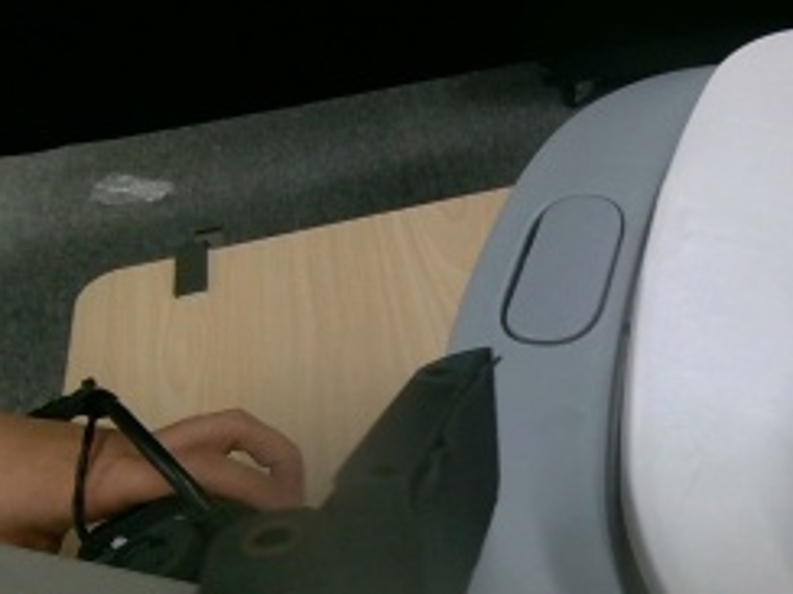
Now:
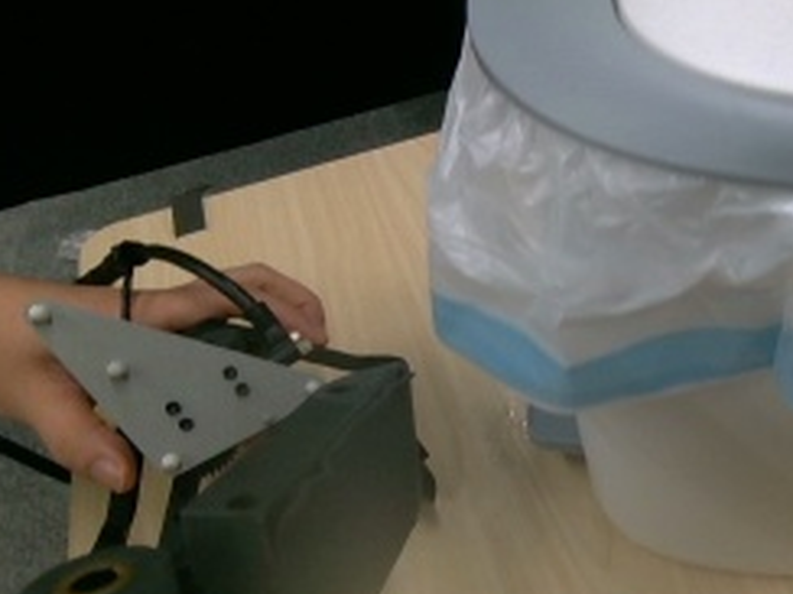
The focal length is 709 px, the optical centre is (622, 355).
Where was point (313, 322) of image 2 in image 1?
[286, 485]
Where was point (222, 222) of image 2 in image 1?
[224, 284]
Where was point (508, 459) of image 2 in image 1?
out of view
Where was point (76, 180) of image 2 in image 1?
[112, 127]
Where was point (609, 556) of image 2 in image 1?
out of view
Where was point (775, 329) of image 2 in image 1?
out of view
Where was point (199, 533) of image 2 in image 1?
on the gripper
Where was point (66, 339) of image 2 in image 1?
out of view
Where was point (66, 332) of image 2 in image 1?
out of view
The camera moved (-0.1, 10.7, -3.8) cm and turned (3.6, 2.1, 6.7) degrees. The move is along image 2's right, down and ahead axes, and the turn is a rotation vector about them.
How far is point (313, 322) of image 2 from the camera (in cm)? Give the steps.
Match in image 1: (286, 485)
Lens distortion: small
With the camera's turn undone = (286, 485) rotated by (-3.6, -2.1, -6.7) degrees = (269, 576)
Shift in y = 576 - 322 = 254 px
Pixels from centre = 576 - 355 = 221 px
Depth = (focal length · move down - pixels from centre · move ahead) / shift = (709 · 10.7 - 221 · (-3.8)) / 254 = (7586.3 - (-839.8)) / 254 = 8426.1 / 254 = 33.2 cm
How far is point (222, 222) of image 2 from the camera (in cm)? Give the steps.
Match in image 1: (224, 284)
Lens distortion: small
With the camera's turn undone = (224, 284) rotated by (-3.6, -2.1, -6.7) degrees = (187, 377)
Shift in y = 377 - 222 = 155 px
Pixels from centre = 377 - 355 = 22 px
Depth = (focal length · move down - pixels from centre · move ahead) / shift = (709 · 10.7 - 22 · (-3.8)) / 155 = (7586.3 - (-83.6)) / 155 = 7669.9 / 155 = 49.5 cm
